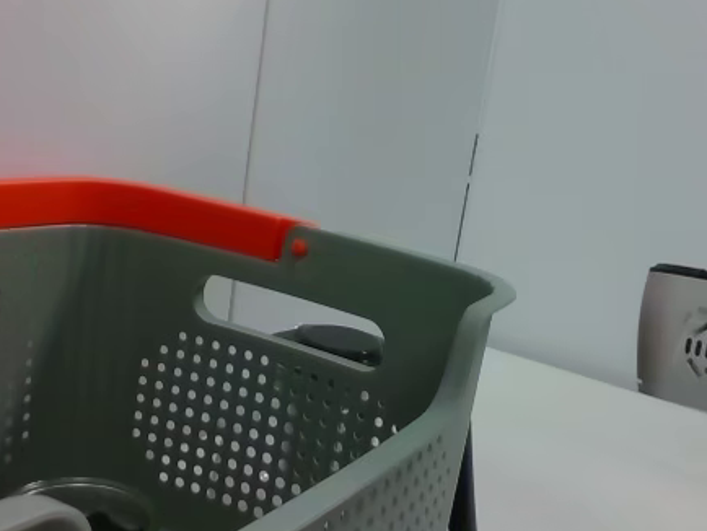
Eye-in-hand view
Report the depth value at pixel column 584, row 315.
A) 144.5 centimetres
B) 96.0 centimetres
B

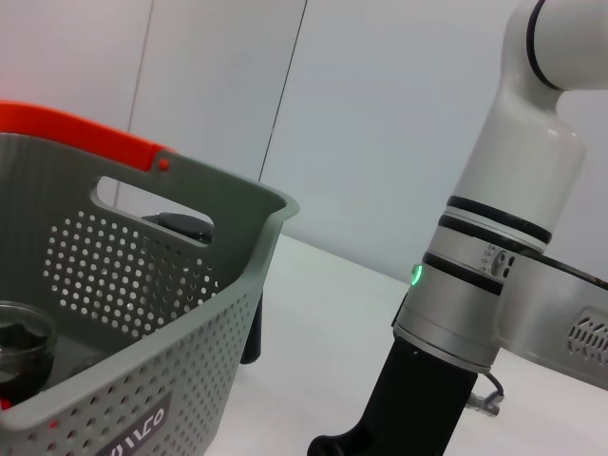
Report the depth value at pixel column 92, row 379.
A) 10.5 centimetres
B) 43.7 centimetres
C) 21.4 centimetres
C

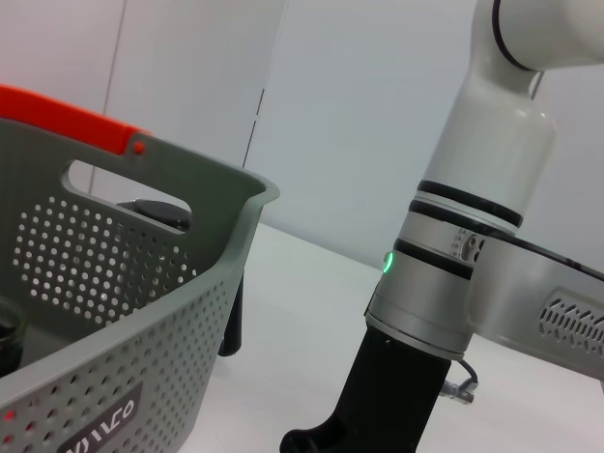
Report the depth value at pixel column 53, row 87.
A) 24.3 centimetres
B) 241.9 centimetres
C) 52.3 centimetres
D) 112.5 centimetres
C

